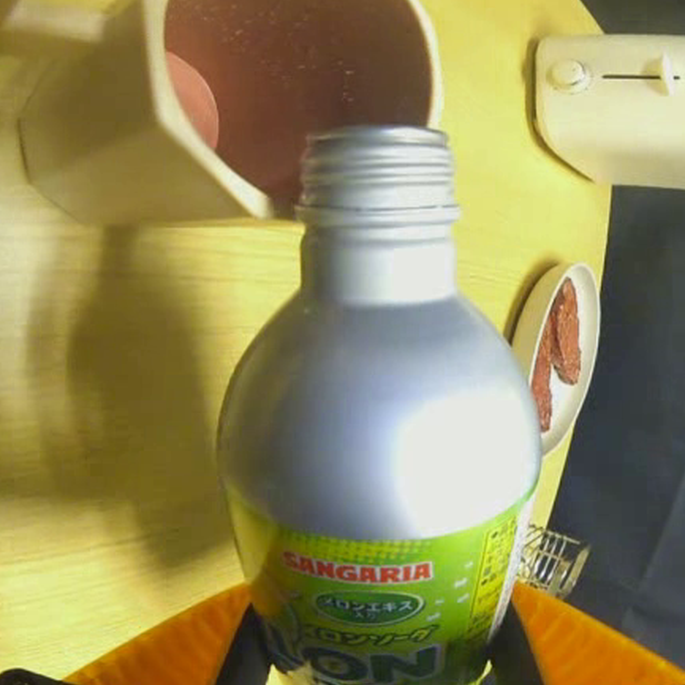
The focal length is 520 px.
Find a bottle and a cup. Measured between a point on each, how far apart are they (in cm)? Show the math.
Bottle: pixel (377, 426), depth ≈ 7.8 cm
Cup: pixel (242, 78), depth ≈ 16.3 cm
Offset in the image plane ≈ 15.2 cm
Depth offset = 16.3 - 7.8 = 8.5 cm
Total distance = sqrt(offset in the image plane^2 + depth offset^2) = sqrt(15.2^2 + 8.5^2) = 17.4 cm
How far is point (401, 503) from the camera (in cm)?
7.9
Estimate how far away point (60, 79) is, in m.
0.093
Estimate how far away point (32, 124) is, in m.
0.121
